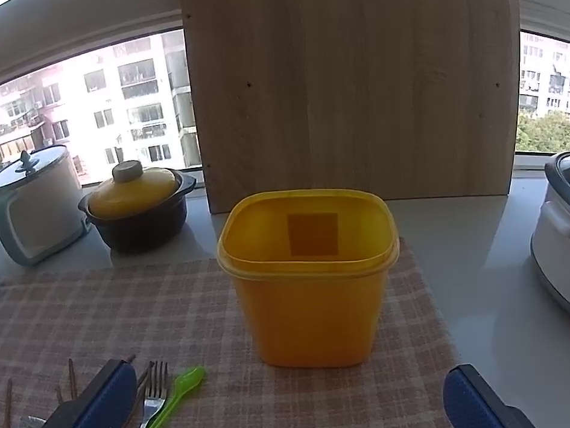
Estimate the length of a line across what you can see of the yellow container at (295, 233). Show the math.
Actual size ~ 17.1 cm
Edges: (308, 189), (308, 366)
Size in pixels = 366 - 189 = 177 px
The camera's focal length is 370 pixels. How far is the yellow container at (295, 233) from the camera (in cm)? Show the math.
Depth = focal length * actual size / size in pixels = 370 * 17.1 / 177 = 35.7 cm
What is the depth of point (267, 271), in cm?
27.1
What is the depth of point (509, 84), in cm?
50.6
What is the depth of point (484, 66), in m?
0.493
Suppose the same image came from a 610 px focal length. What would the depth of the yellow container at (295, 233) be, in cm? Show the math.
Depth = focal length * actual size / size in pixels = 610 * 17.1 / 177 = 58.9 cm
